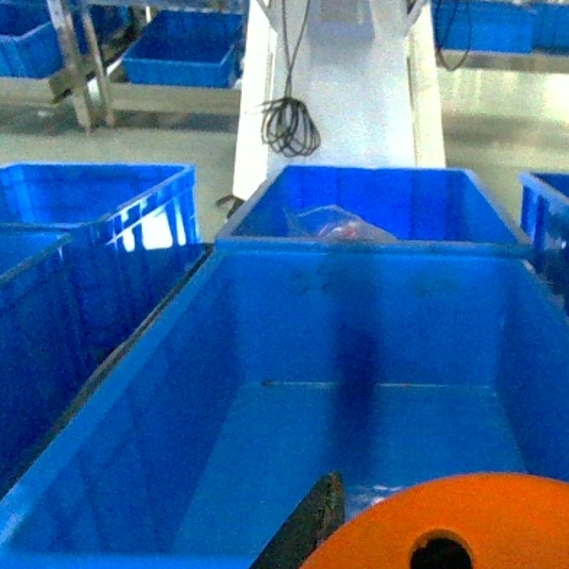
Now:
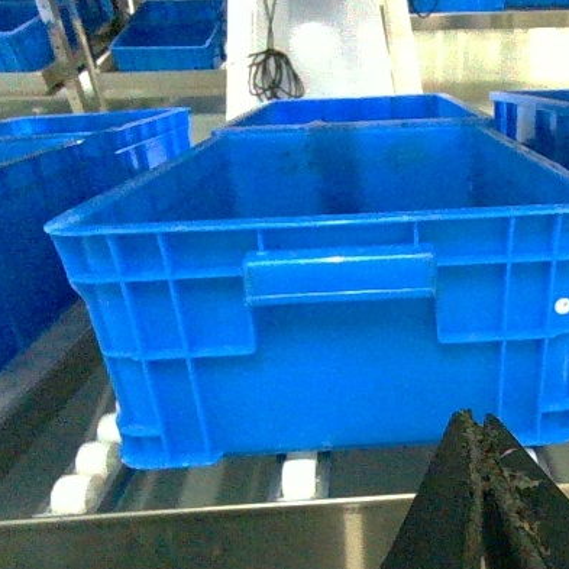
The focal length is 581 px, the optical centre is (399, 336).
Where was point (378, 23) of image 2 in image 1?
[403, 78]
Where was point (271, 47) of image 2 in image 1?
[289, 95]
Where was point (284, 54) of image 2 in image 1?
[302, 102]
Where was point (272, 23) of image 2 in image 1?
[292, 70]
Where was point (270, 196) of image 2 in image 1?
[275, 316]
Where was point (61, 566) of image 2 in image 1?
out of view
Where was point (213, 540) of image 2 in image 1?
out of view
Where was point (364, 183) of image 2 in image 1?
[382, 309]
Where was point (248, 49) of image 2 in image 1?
[264, 96]
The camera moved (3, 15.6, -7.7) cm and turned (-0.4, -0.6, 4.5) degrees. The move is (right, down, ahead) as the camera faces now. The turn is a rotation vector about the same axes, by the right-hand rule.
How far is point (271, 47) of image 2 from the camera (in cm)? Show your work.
In image 1: (289, 95)
Lens distortion: small
With the camera's turn undone = (289, 95) rotated by (0.4, 0.6, -4.5) degrees = (276, 100)
Disparity in y = 100 - 47 = 53 px
Pixels from centre = 100 - 336 = -236 px
Depth = (focal length * move down - pixels from centre * move ahead) / disparity = (581 * 15.6 - (-236) * (-7.7)) / 53 = (9063.6 - 1817.2) / 53 = 7246.4 / 53 = 136.7 cm
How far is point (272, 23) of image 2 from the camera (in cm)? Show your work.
In image 1: (292, 70)
Lens distortion: small
With the camera's turn undone = (292, 70) rotated by (0.4, 0.6, -4.5) degrees = (277, 75)
Disparity in y = 75 - 23 = 52 px
Pixels from centre = 75 - 336 = -261 px
Depth = (focal length * move down - pixels from centre * move ahead) / disparity = (581 * 15.6 - (-261) * (-7.7)) / 52 = (9063.6 - 2009.7) / 52 = 7053.9 / 52 = 135.7 cm
